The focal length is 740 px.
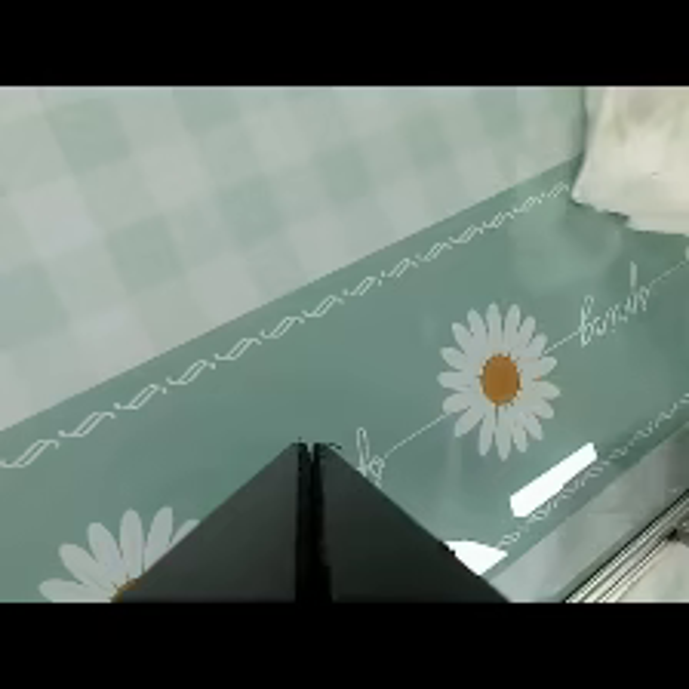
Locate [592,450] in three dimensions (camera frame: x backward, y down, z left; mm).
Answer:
(-612, 78, -224)

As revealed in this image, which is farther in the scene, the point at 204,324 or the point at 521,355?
the point at 521,355

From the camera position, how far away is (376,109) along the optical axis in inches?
20.62

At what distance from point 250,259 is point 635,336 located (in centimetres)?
36.4

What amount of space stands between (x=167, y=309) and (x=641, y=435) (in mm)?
429

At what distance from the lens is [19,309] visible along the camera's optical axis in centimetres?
40.6

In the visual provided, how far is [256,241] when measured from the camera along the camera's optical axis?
47.5 cm

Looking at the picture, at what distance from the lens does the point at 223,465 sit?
0.459 m

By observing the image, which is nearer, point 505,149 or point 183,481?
point 183,481

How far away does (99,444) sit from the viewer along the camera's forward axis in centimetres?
42.4

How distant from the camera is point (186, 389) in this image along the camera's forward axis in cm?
45.0

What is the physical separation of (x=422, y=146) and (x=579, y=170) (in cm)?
16.4

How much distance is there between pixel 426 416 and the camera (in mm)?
534

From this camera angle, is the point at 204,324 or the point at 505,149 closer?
the point at 204,324

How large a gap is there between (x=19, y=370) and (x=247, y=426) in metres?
0.139

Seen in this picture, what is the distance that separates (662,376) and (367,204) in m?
0.331

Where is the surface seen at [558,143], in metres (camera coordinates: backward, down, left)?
(-0.609, -0.176, -0.196)

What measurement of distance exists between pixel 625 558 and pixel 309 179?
16.09 inches

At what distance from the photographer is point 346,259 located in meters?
0.507

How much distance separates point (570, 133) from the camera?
0.616m

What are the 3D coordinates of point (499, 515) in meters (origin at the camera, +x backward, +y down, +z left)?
(-0.562, 0.121, -0.136)
